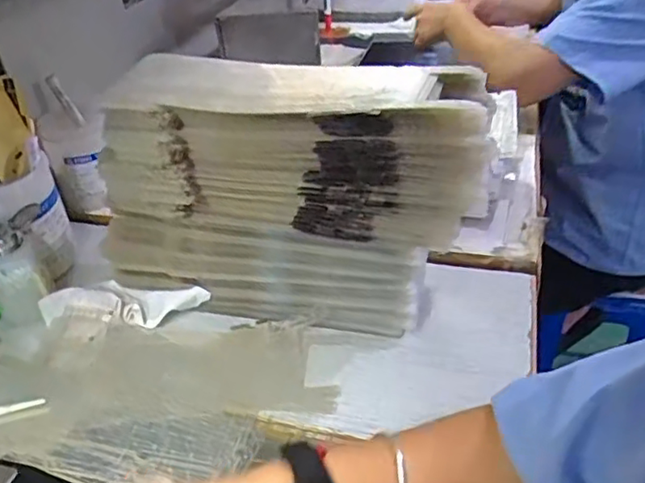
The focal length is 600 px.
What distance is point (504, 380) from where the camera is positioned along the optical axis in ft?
1.702

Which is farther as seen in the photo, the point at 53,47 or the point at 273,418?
the point at 53,47

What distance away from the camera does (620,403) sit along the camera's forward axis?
0.294m

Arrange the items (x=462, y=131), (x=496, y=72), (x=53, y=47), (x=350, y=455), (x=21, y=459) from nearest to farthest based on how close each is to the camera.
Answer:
(x=350, y=455), (x=462, y=131), (x=21, y=459), (x=496, y=72), (x=53, y=47)

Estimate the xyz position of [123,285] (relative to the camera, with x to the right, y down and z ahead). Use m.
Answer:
(-0.214, 0.047, 0.627)

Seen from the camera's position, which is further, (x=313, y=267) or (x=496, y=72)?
(x=496, y=72)

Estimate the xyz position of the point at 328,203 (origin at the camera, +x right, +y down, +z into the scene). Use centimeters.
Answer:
(0.5, -3.1, 49.9)

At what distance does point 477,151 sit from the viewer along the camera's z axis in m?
0.433

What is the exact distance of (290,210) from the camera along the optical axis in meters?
0.527

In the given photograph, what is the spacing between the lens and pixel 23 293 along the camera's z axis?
0.596 m

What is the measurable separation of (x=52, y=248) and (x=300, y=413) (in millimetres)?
359

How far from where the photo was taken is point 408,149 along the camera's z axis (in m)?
0.443

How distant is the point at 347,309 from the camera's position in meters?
0.573

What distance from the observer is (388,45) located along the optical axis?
4.642ft

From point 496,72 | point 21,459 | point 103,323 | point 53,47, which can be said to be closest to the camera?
point 21,459

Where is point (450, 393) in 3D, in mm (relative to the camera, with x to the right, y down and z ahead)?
(108, 130, 515)

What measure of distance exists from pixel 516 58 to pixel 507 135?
163 mm

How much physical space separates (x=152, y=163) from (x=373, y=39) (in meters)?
1.030

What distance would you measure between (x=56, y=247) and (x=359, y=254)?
366 millimetres

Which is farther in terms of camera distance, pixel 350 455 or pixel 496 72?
pixel 496 72

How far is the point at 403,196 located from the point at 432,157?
0.045 metres

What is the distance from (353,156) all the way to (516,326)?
0.245m

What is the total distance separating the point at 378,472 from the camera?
15.10 inches
